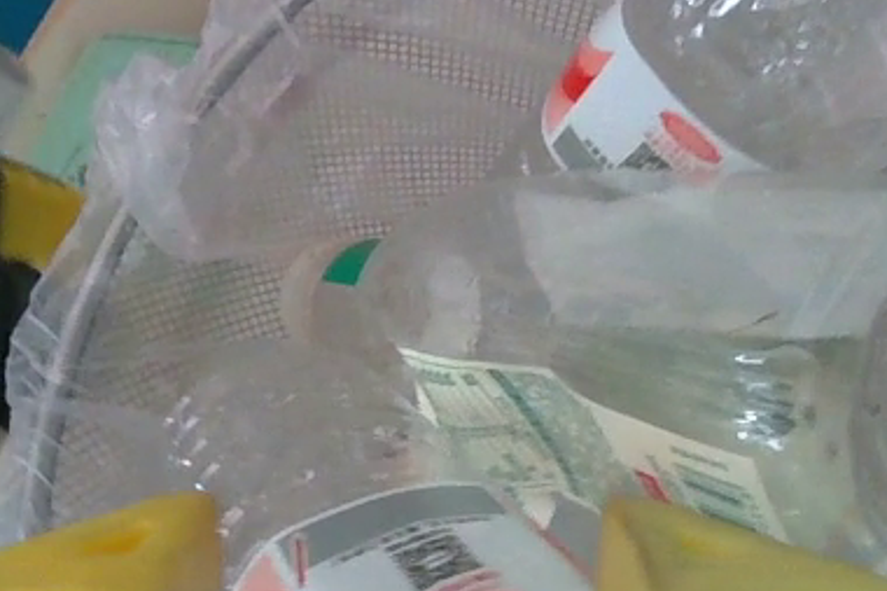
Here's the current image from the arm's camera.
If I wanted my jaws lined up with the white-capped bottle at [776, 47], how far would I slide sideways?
61 mm right
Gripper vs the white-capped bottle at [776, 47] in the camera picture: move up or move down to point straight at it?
up
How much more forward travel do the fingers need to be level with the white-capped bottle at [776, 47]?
81 mm
